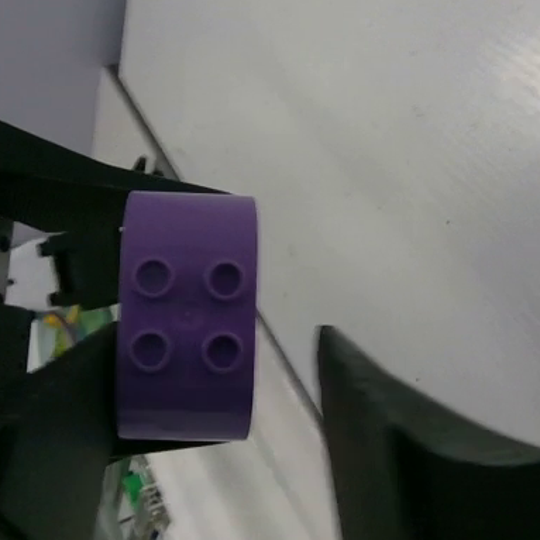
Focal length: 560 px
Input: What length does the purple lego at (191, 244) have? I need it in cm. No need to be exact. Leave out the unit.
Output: 6
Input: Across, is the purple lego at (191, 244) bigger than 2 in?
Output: no
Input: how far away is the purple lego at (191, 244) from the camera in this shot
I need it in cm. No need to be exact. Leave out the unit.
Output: 13
